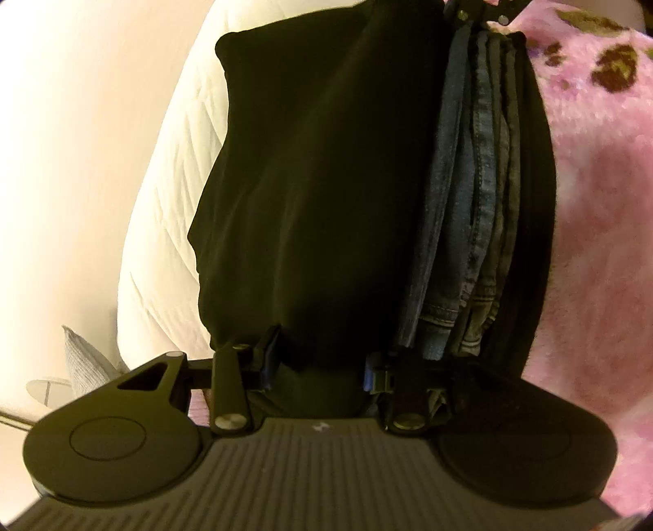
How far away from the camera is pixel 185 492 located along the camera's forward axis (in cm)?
3.9

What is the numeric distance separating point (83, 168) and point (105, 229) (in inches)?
6.58

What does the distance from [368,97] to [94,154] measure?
0.652m

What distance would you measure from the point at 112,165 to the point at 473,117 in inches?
26.77

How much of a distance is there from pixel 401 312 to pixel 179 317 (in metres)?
0.565

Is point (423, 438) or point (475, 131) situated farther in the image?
point (475, 131)

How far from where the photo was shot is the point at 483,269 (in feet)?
0.520

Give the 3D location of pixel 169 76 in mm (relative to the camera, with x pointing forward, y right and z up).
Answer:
(457, -300, 366)

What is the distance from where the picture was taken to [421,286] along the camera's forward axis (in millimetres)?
142

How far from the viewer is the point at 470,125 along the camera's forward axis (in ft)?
0.493

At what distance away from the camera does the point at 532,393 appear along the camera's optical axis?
0.062m

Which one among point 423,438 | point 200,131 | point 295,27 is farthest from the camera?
point 200,131

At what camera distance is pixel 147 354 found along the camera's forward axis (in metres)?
0.651

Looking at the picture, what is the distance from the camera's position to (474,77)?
0.150m

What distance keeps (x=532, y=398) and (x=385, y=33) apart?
18.7 cm

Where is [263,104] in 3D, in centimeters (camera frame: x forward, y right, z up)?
(22.1, -4.9, 13.0)

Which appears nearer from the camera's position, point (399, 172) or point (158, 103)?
point (399, 172)

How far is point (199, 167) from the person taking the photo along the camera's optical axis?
1.373ft

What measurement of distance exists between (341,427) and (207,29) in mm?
524

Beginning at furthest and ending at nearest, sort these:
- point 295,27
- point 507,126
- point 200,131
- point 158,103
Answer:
point 158,103 → point 200,131 → point 295,27 → point 507,126

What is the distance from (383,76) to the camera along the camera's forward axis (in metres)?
0.136

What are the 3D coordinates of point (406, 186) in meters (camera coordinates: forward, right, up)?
(0.136, 0.038, 0.036)

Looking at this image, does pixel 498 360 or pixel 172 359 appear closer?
pixel 172 359
